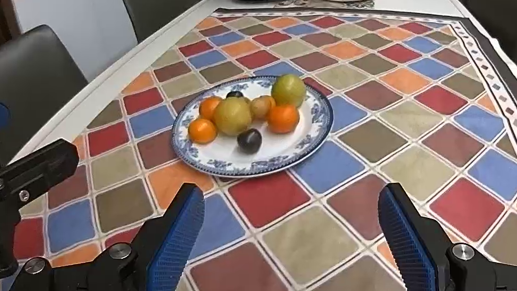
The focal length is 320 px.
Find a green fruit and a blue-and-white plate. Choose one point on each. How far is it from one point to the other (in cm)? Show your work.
Green fruit: pixel (287, 89), depth ~ 43.2 cm
Blue-and-white plate: pixel (222, 157), depth ~ 37.6 cm
Difference in the image plane ~ 11.5 cm
Depth difference = 43.2 - 37.6 = 5.6 cm
Straight-line distance = sqrt(difference in the image plane**2 + depth difference**2) = sqrt(11.5**2 + 5.6**2) = 12.8 cm
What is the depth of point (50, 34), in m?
0.778
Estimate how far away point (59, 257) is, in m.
0.248
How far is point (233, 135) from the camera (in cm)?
41.2
